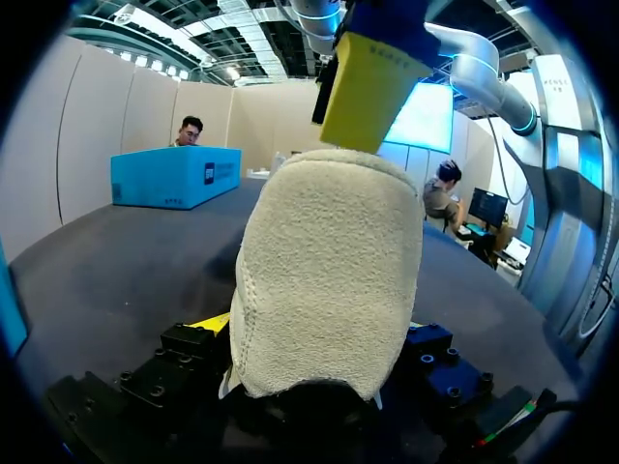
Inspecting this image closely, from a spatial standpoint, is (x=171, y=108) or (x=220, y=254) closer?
(x=220, y=254)

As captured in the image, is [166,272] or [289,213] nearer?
[289,213]

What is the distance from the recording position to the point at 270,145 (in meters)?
2.285

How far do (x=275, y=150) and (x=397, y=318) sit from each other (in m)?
2.522

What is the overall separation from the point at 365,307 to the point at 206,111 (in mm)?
2837

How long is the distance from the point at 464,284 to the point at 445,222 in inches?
69.57

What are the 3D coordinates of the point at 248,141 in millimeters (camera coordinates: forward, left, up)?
(2313, 752, 1204)

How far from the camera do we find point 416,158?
1837 mm

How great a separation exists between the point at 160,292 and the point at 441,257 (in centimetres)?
41.5

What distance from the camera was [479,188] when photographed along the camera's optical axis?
1831mm

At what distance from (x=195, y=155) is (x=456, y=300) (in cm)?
53.3

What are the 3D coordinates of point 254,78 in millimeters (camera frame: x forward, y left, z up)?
(3858, 1315, 3947)

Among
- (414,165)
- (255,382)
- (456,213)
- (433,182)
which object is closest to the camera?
(255,382)

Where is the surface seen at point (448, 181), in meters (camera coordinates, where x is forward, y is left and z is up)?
(1.497, -1.284, 0.508)

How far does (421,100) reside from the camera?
1303 millimetres

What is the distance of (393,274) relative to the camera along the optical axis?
5.3cm

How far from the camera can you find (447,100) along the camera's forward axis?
3.770 feet

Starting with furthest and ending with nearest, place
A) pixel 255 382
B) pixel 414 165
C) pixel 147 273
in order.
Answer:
1. pixel 414 165
2. pixel 147 273
3. pixel 255 382

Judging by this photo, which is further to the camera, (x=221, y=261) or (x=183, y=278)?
(x=221, y=261)

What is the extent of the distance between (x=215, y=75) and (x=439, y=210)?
18.586ft

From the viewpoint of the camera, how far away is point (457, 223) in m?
1.536

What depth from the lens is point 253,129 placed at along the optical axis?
2245 millimetres

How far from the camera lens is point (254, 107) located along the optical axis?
2.146m
